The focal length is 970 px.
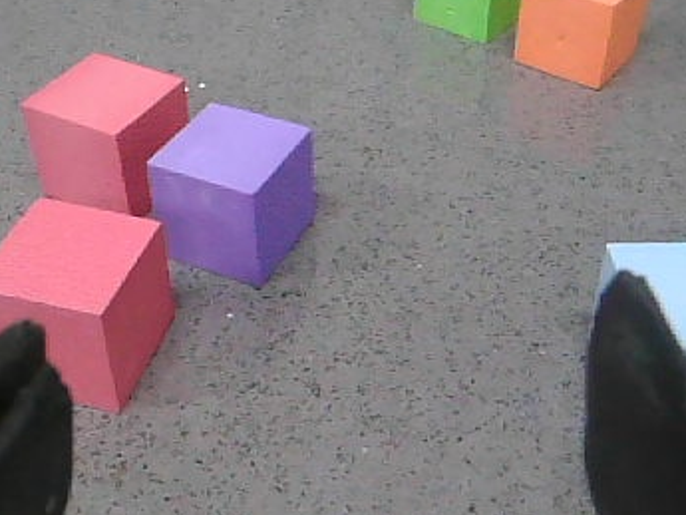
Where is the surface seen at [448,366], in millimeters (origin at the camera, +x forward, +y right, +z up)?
(450, 48, -50)

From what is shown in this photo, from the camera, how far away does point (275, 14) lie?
704 millimetres

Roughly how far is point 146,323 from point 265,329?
5.9 cm

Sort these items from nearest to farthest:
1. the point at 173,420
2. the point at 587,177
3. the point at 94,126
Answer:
1. the point at 173,420
2. the point at 94,126
3. the point at 587,177

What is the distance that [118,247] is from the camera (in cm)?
42.0

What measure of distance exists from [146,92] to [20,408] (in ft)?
1.425

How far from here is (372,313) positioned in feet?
1.561

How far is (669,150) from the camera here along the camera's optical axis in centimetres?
57.2

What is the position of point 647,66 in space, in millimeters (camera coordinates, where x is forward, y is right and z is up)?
(643, 203, 127)

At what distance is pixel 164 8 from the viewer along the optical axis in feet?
2.330

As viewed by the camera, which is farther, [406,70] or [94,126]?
[406,70]

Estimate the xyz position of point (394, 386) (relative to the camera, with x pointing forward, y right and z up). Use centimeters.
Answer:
(44.1, 2.3, -5.7)

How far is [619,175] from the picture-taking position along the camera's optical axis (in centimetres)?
55.3

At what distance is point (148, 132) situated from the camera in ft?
1.660

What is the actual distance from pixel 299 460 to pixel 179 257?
13.8 cm

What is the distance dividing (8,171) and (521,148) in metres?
0.299

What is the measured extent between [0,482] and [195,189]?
0.375 meters

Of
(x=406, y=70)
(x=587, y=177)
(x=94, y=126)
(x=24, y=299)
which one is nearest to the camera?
(x=24, y=299)

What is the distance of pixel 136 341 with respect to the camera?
0.432 metres

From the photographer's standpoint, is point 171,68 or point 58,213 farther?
point 171,68

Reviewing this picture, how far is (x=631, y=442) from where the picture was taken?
10.4cm

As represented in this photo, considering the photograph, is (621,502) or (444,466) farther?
(444,466)

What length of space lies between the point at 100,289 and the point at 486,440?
17.2cm
